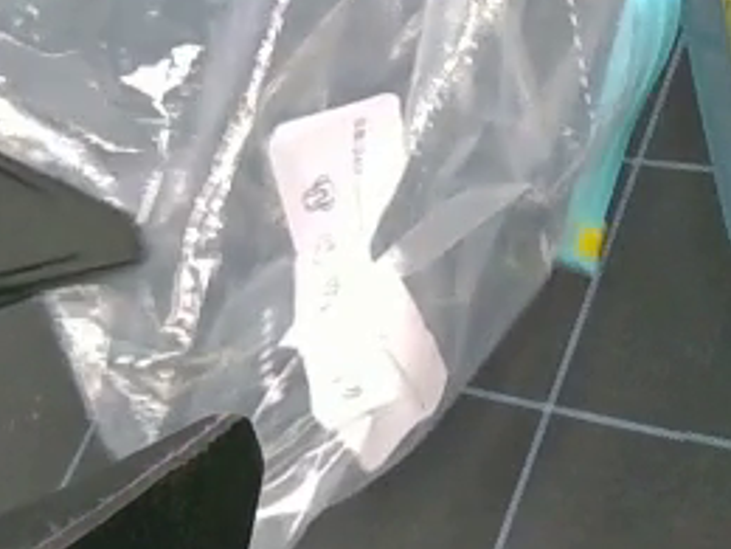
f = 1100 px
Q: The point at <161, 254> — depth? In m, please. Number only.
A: 0.279
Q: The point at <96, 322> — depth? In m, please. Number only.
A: 0.279
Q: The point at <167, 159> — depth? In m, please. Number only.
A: 0.280
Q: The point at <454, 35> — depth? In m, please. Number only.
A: 0.254
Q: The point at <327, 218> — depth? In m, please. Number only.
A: 0.272
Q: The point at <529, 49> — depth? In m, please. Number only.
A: 0.257
